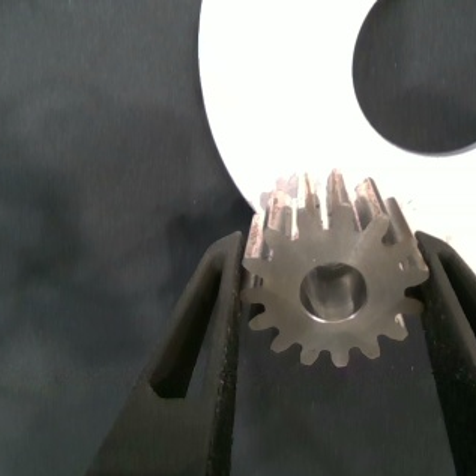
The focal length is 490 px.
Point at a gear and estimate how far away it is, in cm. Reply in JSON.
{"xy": [340, 293], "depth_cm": 11.7}
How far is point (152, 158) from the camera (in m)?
0.161
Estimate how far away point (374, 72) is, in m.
0.143
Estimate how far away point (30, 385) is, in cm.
20.4
